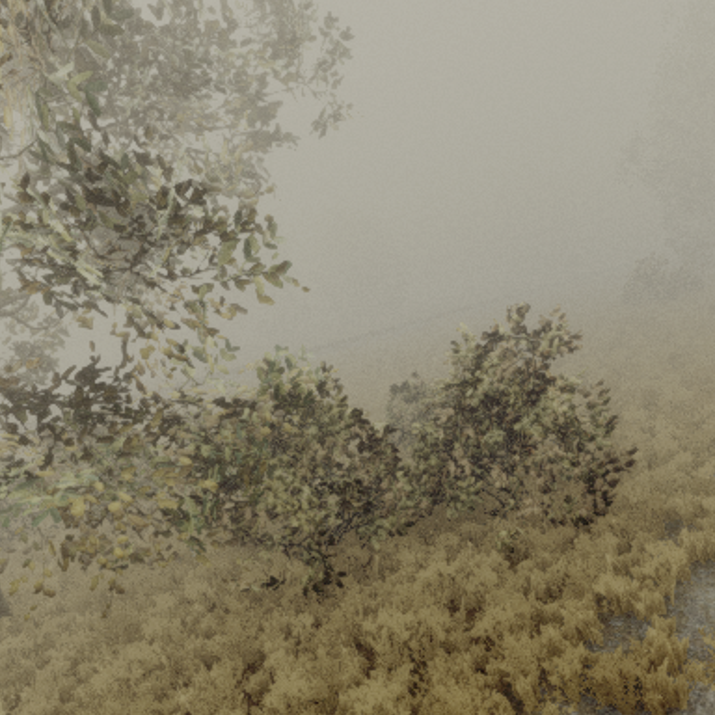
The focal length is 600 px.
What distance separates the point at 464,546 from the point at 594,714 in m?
4.37

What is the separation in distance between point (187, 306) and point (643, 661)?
5.81 meters

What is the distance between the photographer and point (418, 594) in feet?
26.1

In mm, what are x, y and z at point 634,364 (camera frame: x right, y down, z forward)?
(10120, 270, 20743)

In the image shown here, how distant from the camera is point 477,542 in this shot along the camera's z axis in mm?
10126

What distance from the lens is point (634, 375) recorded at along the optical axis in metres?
18.8

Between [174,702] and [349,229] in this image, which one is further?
[349,229]

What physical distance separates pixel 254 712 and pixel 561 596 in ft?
14.1

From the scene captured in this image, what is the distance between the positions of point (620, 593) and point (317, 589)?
4.37 meters

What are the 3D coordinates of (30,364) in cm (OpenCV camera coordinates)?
(-389, 11, 767)

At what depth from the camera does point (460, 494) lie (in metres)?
10.00

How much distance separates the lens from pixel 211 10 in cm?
1117

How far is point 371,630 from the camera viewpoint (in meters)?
7.50

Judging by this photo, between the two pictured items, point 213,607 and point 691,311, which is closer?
point 213,607

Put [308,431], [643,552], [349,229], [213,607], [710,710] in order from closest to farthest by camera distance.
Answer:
[710,710], [643,552], [308,431], [213,607], [349,229]

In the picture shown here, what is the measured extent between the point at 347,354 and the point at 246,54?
3001 cm

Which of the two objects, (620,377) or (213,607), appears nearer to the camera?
(213,607)

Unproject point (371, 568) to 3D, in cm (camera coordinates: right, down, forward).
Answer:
(29, 371, 1023)

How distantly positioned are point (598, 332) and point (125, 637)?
77.6ft

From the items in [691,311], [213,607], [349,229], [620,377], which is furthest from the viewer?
[349,229]
